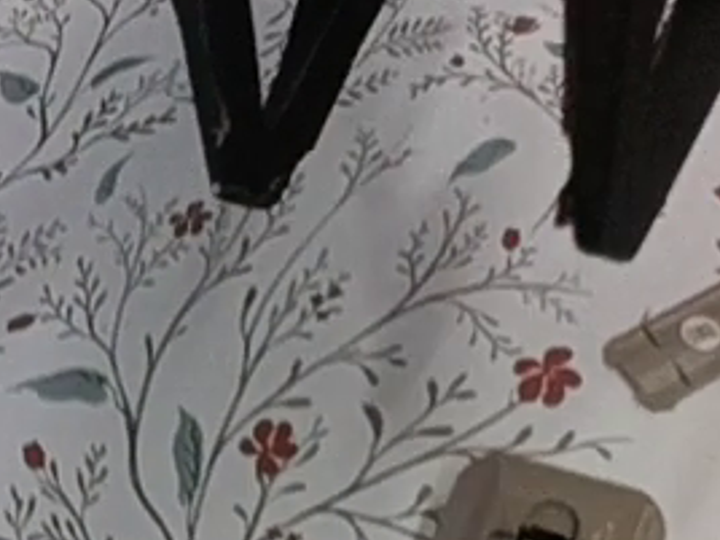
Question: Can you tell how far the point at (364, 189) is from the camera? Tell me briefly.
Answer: Estimated at 0.285 m.

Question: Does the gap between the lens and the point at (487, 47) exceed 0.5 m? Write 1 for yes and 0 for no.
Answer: 0

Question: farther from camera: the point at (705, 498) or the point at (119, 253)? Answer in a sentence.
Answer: I think the point at (119, 253).

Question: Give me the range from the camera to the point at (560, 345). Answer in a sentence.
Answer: Its depth is about 0.239 m.

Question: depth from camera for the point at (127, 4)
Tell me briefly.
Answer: About 0.379 m.

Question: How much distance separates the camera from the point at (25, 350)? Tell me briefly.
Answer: Looks like 0.261 m.

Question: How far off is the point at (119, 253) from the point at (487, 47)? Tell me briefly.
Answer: Just about 0.150 m.

